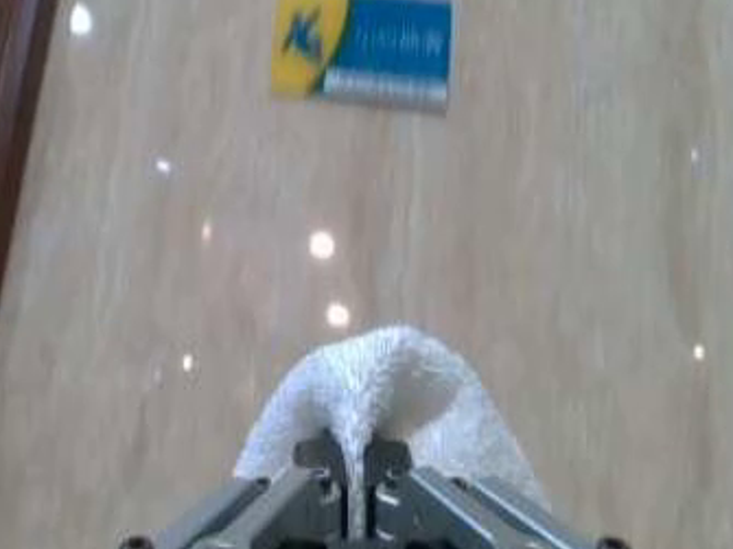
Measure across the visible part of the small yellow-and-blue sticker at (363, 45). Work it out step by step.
True size ~ 11.5 cm
Edge pixels: (275, 37), (449, 54)
Apparent size = sqrt((449 - 275)**2 + (54 - 37)**2) = 175 px
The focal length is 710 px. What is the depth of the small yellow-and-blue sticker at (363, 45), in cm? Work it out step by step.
Depth = focal length * true size / apparent size = 710 * 11.5 / 175 = 46.7 cm
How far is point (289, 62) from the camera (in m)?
0.470
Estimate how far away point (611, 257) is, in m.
0.430
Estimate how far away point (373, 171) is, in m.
0.452
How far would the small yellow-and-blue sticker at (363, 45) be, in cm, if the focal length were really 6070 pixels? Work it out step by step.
Depth = focal length * true size / apparent size = 6070 * 11.5 / 175 = 398.9 cm
